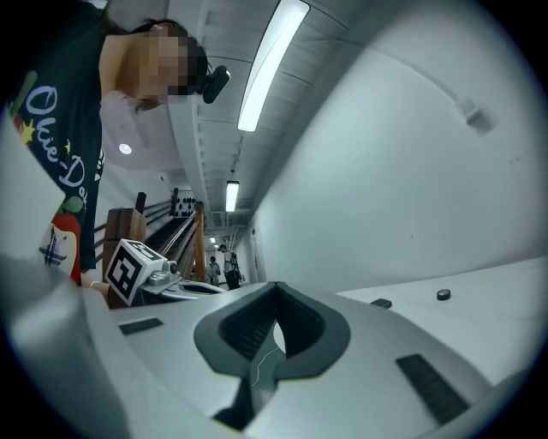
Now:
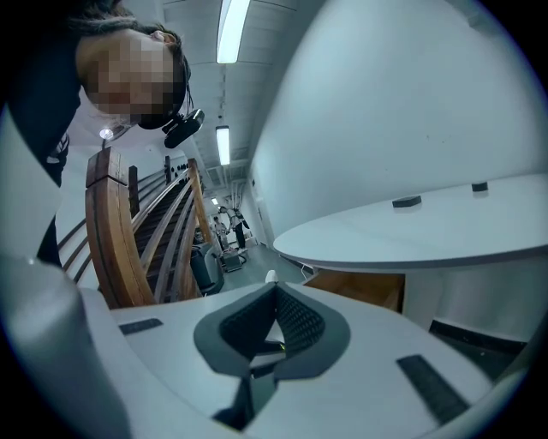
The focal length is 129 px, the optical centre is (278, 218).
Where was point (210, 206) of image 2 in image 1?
[207, 243]
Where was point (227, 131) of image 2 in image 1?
[237, 186]
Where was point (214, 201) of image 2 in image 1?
[212, 239]
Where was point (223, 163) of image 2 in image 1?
[227, 210]
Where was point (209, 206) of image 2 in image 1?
[206, 243]
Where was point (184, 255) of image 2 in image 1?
hidden
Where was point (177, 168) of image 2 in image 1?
[183, 200]
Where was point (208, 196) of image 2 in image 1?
[207, 234]
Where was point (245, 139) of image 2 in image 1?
[251, 192]
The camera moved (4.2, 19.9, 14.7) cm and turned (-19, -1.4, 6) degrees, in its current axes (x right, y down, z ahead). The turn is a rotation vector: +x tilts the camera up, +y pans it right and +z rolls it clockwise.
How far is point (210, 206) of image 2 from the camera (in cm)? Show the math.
Match in image 1: (207, 243)
Lens distortion: too large to triangulate
Estimated depth ~ 403.9 cm
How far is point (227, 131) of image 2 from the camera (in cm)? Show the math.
Match in image 1: (237, 186)
Lens distortion: too large to triangulate
Estimated depth ~ 172.0 cm
